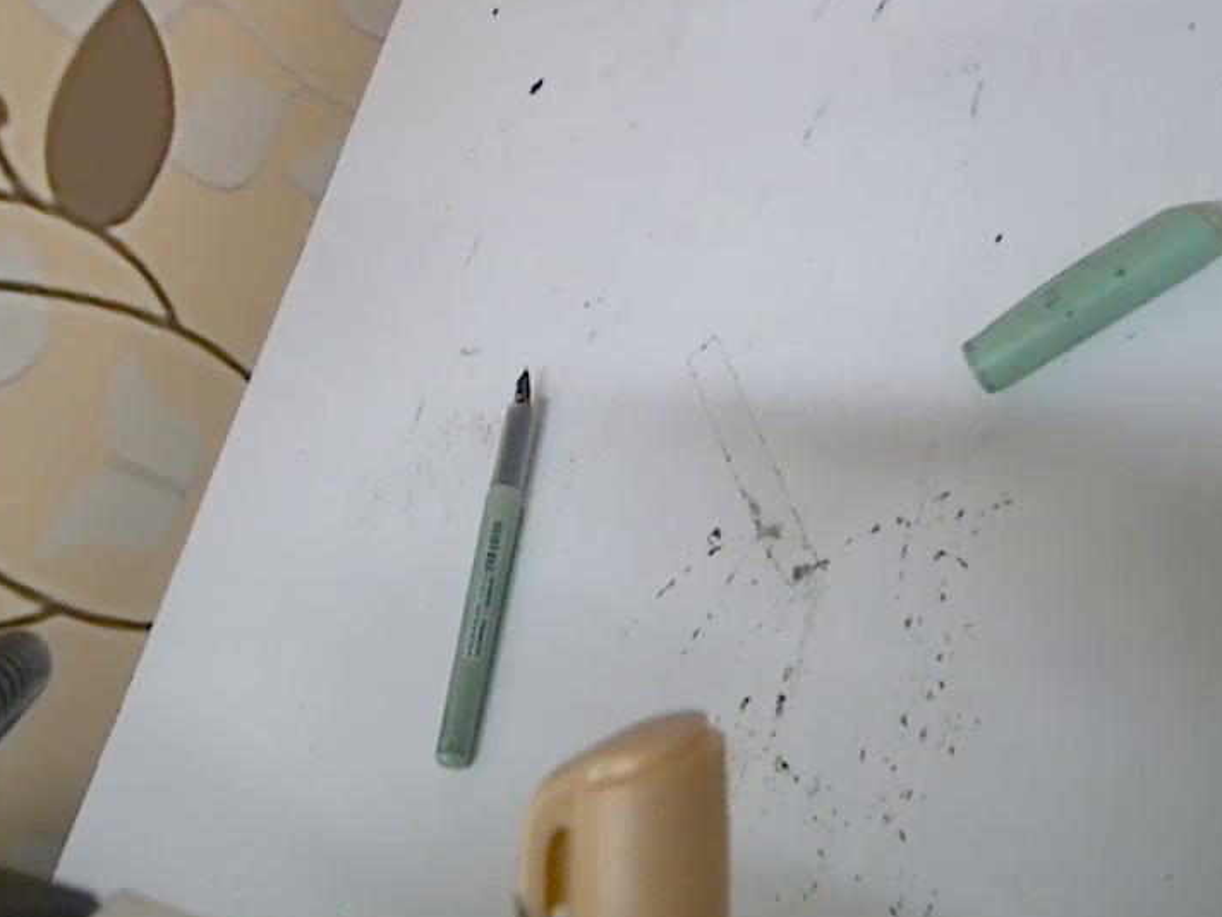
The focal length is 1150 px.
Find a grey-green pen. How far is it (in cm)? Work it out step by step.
Position in the image: (520, 414)
Edge pixels: (451, 768), (530, 374)
Span in pixels = sqrt((530 - 451)^2 + (768 - 374)^2) = 402 px
Physical span: about 12.1 cm
Depth = focal length * physical span / span in pixels = 1150 * 12.1 / 402 = 34.6 cm
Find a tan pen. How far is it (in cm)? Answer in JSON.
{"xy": [635, 809], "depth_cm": 8.4}
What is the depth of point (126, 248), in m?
0.569
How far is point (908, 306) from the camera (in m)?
0.298
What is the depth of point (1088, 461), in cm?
25.1
